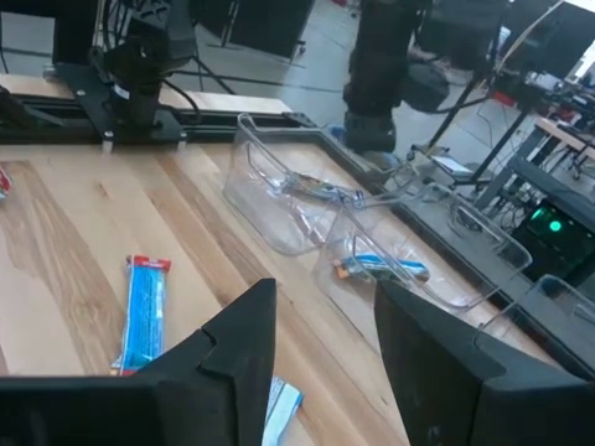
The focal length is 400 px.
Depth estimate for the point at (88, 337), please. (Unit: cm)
31.7 centimetres from the camera.
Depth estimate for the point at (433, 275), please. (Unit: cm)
60.3 centimetres from the camera.
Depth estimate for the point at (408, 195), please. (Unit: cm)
73.7 centimetres from the camera.
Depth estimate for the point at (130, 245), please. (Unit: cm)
40.9 centimetres from the camera.
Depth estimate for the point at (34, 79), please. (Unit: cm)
57.4 centimetres from the camera.
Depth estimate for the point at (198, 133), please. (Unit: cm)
62.1 centimetres from the camera.
